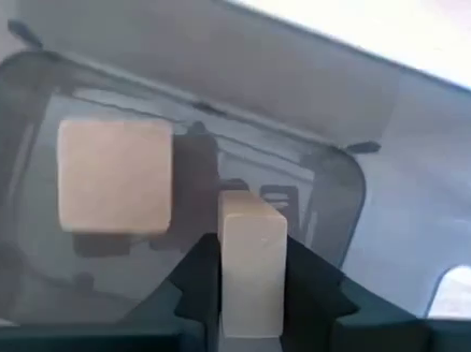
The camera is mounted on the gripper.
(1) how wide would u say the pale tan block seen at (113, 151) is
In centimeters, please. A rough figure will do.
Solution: 3 cm
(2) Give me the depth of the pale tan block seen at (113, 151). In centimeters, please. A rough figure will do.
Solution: 9 cm
